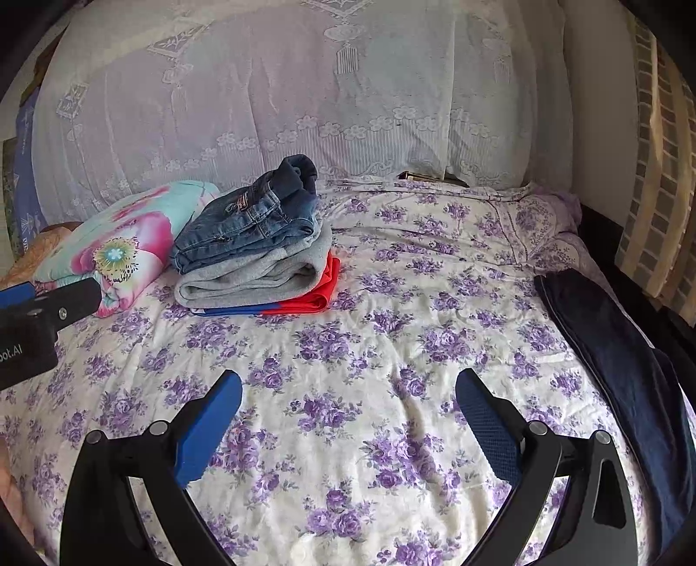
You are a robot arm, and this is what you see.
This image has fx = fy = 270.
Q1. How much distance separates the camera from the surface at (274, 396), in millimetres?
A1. About 253mm.

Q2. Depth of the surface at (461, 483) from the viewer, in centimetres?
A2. I'd estimate 17.8cm.

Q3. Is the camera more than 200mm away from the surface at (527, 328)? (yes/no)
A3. Yes

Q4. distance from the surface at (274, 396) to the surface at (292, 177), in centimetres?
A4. ~26.4cm

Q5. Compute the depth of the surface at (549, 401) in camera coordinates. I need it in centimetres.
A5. Its depth is about 23.5cm.

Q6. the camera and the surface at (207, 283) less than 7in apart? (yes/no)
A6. No

